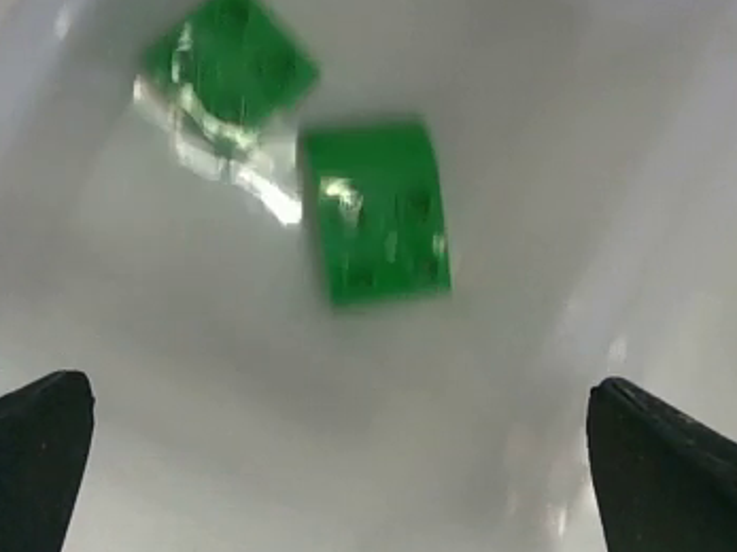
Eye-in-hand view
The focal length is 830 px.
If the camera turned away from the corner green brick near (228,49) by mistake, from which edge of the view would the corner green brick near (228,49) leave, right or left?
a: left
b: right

a: left

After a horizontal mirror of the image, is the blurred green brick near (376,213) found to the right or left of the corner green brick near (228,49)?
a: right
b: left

b: left

